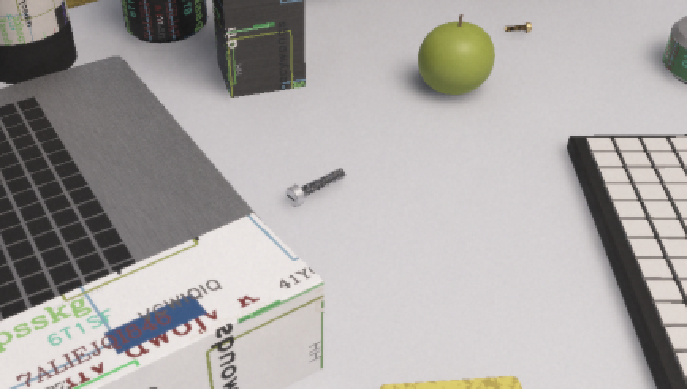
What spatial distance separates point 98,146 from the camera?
637 millimetres

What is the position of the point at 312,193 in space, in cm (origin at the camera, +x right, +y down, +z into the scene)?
(-2.3, 0.0, 61.1)

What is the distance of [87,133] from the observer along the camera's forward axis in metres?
0.651

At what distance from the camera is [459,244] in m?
0.569

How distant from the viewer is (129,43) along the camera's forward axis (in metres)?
0.801

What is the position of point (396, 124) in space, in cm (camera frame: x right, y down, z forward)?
(4.1, -5.6, 68.6)

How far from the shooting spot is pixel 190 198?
0.585 meters

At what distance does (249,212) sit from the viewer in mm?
573

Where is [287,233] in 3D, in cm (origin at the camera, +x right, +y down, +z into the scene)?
(-3.9, 2.7, 57.4)

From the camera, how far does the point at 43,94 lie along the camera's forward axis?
70.1cm

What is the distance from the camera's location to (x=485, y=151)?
0.657 meters

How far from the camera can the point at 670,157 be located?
2.040ft
